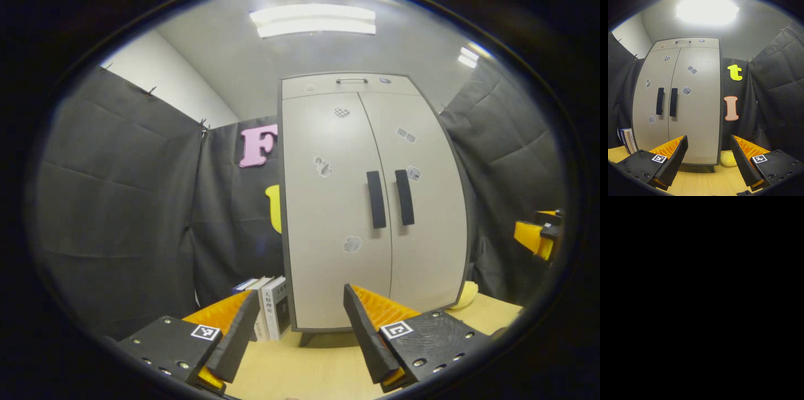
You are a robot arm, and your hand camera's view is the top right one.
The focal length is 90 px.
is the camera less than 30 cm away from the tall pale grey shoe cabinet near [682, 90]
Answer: No.
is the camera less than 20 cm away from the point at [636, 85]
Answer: No.
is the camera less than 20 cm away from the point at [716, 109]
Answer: No.
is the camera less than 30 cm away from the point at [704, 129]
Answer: No.
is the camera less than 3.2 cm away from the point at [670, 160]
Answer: No.
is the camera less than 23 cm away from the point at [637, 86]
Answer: No.
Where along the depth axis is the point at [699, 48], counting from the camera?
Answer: 49.1 cm.
